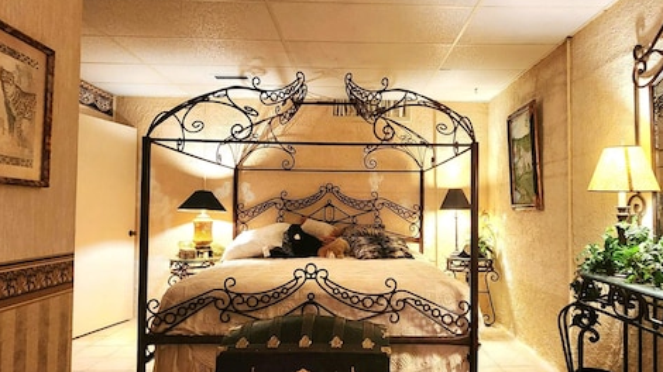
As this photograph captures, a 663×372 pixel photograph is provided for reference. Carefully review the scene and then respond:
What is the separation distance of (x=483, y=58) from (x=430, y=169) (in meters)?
1.64

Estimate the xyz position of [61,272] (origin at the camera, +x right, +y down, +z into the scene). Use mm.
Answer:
(-1089, 355, 1924)

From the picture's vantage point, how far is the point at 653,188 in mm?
2197

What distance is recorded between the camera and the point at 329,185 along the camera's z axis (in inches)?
214

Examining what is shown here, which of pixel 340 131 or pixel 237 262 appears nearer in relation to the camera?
pixel 237 262

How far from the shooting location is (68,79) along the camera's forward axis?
77.7 inches

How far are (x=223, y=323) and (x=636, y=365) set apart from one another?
2586mm

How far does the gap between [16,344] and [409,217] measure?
425cm

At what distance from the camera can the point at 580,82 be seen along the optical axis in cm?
323

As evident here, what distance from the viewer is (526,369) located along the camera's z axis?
351cm

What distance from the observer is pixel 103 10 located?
3266mm

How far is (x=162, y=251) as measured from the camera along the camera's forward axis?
5.50 metres

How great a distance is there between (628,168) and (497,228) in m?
2.93

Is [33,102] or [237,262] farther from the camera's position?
[237,262]

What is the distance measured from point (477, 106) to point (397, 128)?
1.05 m

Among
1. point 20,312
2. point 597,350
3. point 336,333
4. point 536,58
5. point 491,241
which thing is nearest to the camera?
point 20,312

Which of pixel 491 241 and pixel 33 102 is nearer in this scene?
pixel 33 102

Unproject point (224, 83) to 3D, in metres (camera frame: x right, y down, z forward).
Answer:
(-1.13, -1.10, 5.00)

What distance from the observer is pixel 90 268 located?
4810mm

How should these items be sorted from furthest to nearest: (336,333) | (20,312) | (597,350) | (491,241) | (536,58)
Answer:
(491,241)
(536,58)
(597,350)
(336,333)
(20,312)

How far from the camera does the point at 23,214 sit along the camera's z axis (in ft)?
5.57

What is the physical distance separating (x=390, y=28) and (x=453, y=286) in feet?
6.42

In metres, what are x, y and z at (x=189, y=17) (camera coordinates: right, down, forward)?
(-1.00, -1.20, 3.35)
